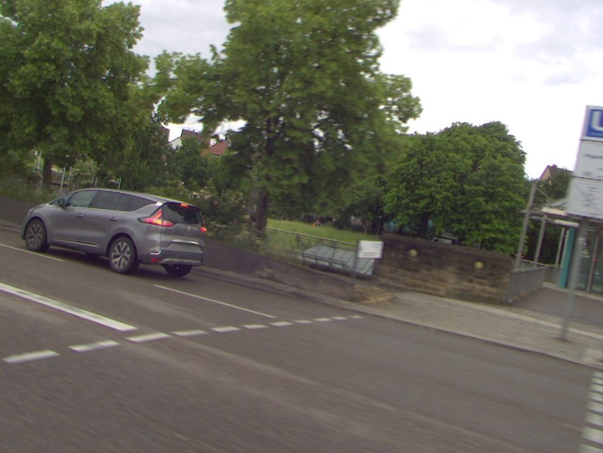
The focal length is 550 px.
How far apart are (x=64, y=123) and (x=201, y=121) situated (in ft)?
23.7

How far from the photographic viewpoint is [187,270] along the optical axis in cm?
1092

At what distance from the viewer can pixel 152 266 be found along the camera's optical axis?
10.5 m

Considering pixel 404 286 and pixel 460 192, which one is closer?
pixel 404 286

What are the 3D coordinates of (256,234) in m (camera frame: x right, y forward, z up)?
(-1.24, 14.88, -0.21)

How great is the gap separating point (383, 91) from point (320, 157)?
2945 millimetres

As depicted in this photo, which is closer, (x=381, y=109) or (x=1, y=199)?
(x=381, y=109)

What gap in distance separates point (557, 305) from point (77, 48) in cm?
1995

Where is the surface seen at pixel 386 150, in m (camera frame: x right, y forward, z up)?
(2.15, 13.96, 1.88)

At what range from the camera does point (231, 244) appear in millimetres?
14953

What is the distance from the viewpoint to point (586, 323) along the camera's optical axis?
624 inches

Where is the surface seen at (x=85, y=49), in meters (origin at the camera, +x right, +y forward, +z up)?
(-8.21, 20.24, 6.47)

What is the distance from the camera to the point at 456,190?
71.2 m

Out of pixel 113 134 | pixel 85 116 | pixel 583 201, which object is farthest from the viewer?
pixel 113 134

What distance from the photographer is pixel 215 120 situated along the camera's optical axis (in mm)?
14619

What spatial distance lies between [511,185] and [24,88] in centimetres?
6280

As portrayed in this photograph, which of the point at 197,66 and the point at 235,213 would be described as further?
the point at 235,213

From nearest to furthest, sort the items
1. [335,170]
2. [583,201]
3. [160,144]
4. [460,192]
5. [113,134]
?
[583,201] < [335,170] < [113,134] < [160,144] < [460,192]

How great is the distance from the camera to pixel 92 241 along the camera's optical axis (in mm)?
11383

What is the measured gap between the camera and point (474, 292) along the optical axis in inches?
632

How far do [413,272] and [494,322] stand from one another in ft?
12.4

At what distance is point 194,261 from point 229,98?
15.8ft

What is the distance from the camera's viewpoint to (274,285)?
12.9m
